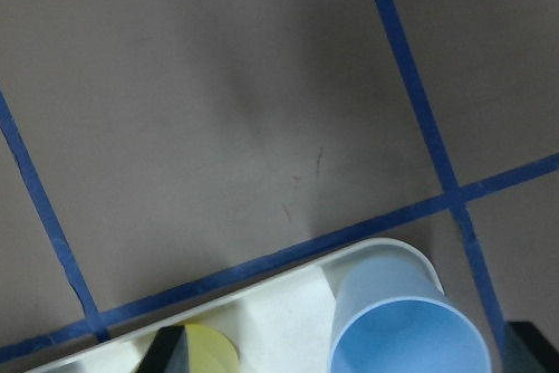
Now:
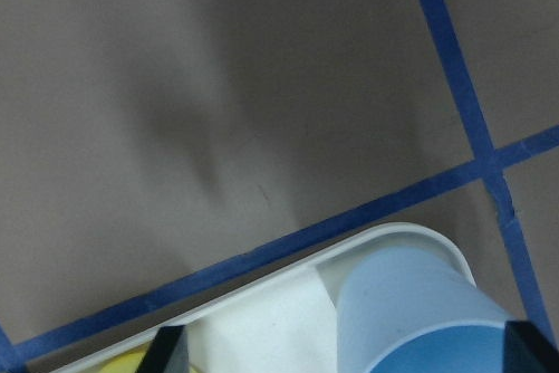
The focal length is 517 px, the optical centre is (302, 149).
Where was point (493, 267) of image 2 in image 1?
[459, 278]
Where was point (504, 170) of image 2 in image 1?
[467, 203]
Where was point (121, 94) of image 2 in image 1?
[190, 135]
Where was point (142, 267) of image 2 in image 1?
[195, 260]
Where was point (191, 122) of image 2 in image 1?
[237, 156]
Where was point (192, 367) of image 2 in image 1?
[226, 339]
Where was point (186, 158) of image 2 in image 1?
[232, 181]
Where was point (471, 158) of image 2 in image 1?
[441, 192]
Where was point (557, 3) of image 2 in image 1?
[504, 82]
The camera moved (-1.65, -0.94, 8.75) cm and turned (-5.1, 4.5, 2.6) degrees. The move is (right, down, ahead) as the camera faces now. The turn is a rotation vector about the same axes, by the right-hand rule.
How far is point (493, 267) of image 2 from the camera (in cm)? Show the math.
Match in image 1: (459, 278)
Lens distortion: small
With the camera's turn undone = (459, 278) rotated by (5.1, -4.5, -2.6) degrees = (418, 222)
Shift in x = 418 - 493 = -75 px
Pixels from centre = 418 - 302 = 116 px
Depth = (focal length × move right - pixels from centre × move ahead) / shift = (517 × (-1.65) - 116 × 8.75) / (-75) = (-853.05 - 1015) / (-75) = -1868.05 / (-75) = 24.9 cm
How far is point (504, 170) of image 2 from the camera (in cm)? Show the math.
Match in image 1: (467, 203)
Lens distortion: small
With the camera's turn undone = (467, 203) rotated by (5.1, -4.5, -2.6) degrees = (424, 150)
Shift in x = 424 - 504 = -80 px
Pixels from centre = 424 - 302 = 122 px
Depth = (focal length × move right - pixels from centre × move ahead) / shift = (517 × (-1.65) - 122 × 8.75) / (-80) = (-853.05 - 1067.5) / (-80) = -1920.55 / (-80) = 24.0 cm
